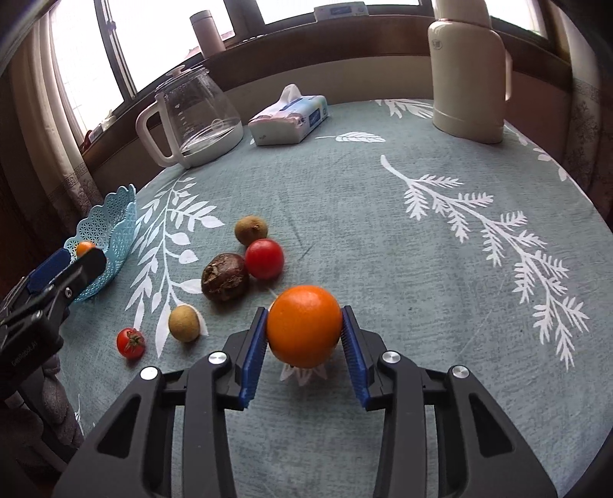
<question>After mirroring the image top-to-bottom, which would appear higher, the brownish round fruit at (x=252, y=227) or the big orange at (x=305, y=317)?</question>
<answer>The big orange.</answer>
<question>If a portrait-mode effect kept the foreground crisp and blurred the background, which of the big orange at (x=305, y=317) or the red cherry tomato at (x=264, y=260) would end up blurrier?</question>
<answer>The red cherry tomato.</answer>
